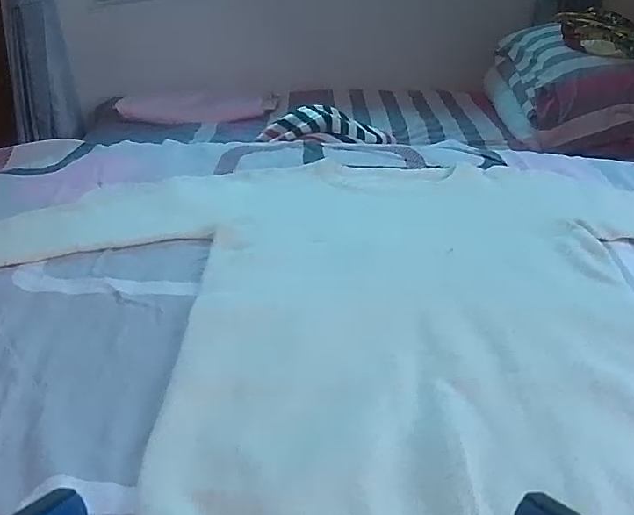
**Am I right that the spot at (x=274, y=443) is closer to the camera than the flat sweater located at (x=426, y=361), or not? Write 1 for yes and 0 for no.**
1

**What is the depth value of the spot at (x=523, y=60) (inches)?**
About 74.3 in.

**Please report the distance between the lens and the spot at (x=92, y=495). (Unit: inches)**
About 12.5 in.

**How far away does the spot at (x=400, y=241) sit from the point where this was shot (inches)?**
About 23.4 in.

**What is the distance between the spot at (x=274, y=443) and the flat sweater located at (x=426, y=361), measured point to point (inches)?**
About 5.0 in.

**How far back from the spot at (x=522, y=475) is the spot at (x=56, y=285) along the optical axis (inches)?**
About 7.5 in.

